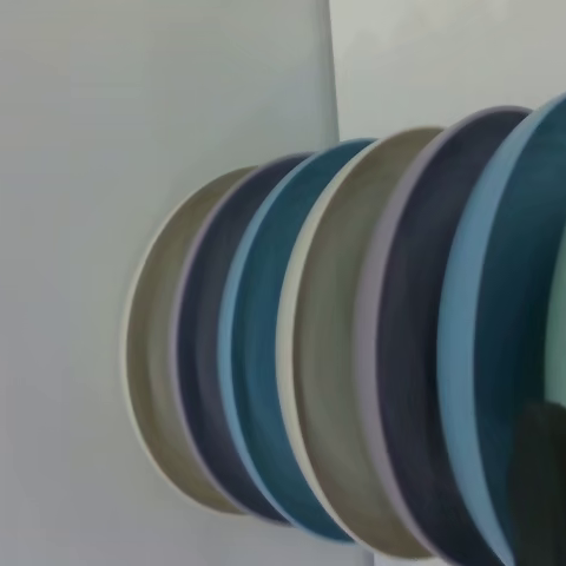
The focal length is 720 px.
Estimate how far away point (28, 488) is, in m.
0.360
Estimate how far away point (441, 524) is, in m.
0.262
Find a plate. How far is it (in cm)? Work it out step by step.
Location: (504, 250)
Opposite edges: (461, 490), (560, 97)
Size in the image = sqrt((560 - 461)^2 + (490 - 97)^2) = 405 px
Physical size: about 13.7 cm
Distance = focal length * physical size / size in the image = 720 * 13.7 / 405 = 24.4 cm
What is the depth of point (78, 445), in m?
0.375
